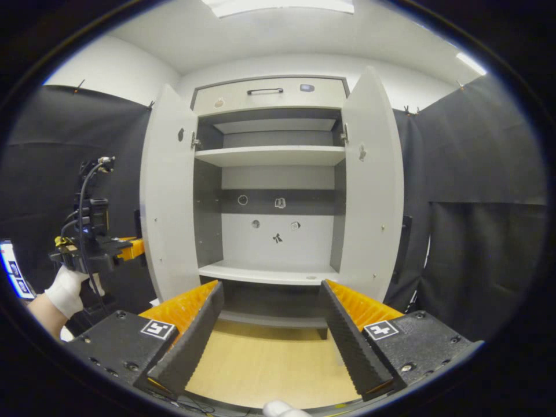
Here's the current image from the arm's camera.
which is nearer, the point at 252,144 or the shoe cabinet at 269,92 shoe cabinet at 269,92
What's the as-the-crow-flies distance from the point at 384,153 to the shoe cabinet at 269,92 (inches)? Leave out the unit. 17
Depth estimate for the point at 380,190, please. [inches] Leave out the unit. 12
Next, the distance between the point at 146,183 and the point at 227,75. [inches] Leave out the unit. 58
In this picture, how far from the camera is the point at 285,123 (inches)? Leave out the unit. 25
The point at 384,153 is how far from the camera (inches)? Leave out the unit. 10
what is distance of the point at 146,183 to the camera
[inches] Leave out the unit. 12
